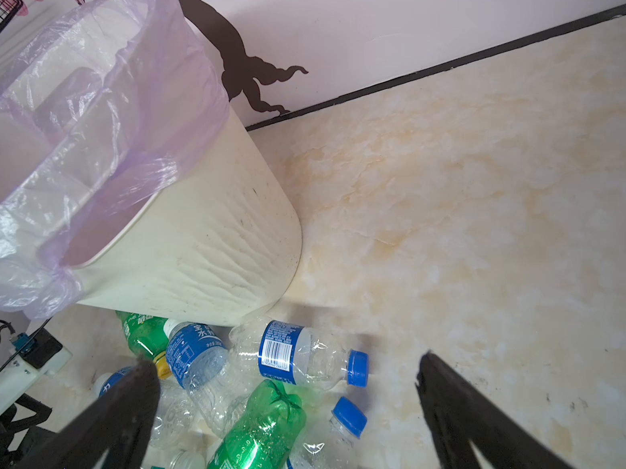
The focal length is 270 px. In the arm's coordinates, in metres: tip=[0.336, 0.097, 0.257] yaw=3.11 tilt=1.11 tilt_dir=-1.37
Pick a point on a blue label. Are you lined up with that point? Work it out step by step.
Blue label: pixel (281, 334)
Going straight down, the gripper lands at: (383, 394)
Offset right in the image: about -0.091 m
Offset up in the image: about 0.053 m
Image right, in the arm's axes = (cos(yaw), sin(yaw)) = (cos(3.11), sin(3.11)) = (-1.000, 0.032)
Image up, in the arm's axes = (-sin(yaw), cos(yaw)) = (-0.032, -1.000)
Move = offset right * image right + offset up * image up = -0.091 * (-1.000, 0.032) + 0.053 * (-0.032, -1.000) = (0.089, -0.056) m
New position = tip + move = (0.336, 0.097) + (0.089, -0.056) = (0.425, 0.041) m
Distance to move = sqrt(0.089^2 + (-0.056)^2) = 0.105 m
Lined up (within 0.02 m)? 0.105 >= 0.02, so no
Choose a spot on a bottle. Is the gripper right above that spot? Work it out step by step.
Bottle: pixel (297, 354)
Going straight down, the gripper lands at: (383, 394)
Offset right in the image: about -0.073 m
Offset up in the image: about 0.033 m
Image right, in the arm's axes = (cos(yaw), sin(yaw)) = (cos(3.11), sin(3.11)) = (-1.000, 0.032)
Image up, in the arm's axes = (-sin(yaw), cos(yaw)) = (-0.032, -1.000)
Move = offset right * image right + offset up * image up = -0.073 * (-1.000, 0.032) + 0.033 * (-0.032, -1.000) = (0.072, -0.035) m
New position = tip + move = (0.336, 0.097) + (0.072, -0.035) = (0.408, 0.062) m
Distance to move = sqrt(0.072^2 + (-0.035)^2) = 0.080 m
Lined up (within 0.02 m)? 0.080 >= 0.02, so no
